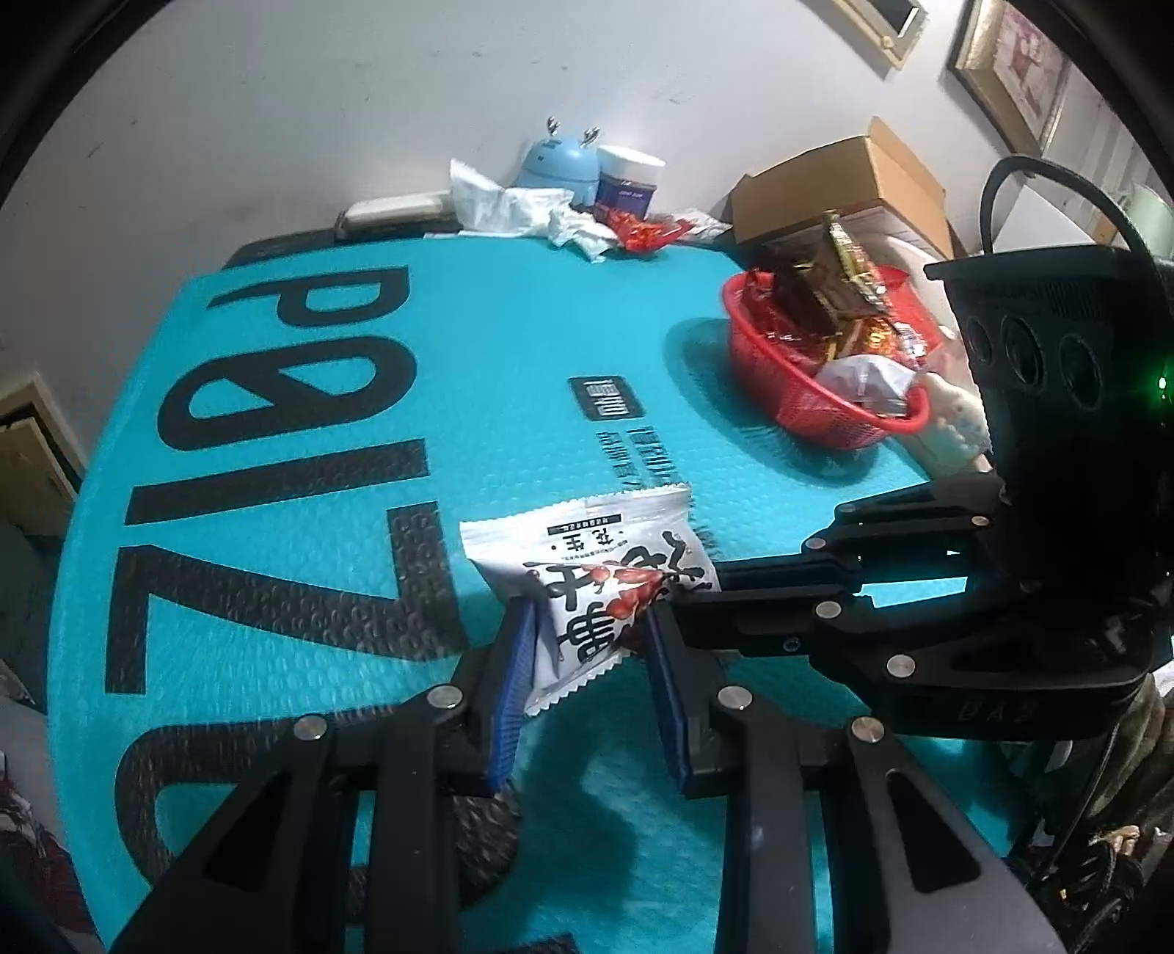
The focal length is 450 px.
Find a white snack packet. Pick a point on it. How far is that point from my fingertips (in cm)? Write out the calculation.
Where the fingertips would meet: pixel (583, 613), depth ≈ 13.1 cm
White snack packet: pixel (596, 558), depth ≈ 13.0 cm
Ahead = object depth - fingertip depth = 13.0 - 13.1 = -0.1 cm
Right of the fingertips ≈ 0.4 cm
Down from the fingertips ≈ -1.7 cm
Straight-line distance = √(ahead² + right² + down²) = √((-0.1)² + 0.4² + (-1.7)²) = 1.7 cm
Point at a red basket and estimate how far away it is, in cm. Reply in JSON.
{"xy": [797, 402], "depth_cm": 25.2}
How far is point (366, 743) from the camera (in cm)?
6.6
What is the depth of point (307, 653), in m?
0.139
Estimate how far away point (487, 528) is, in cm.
12.7
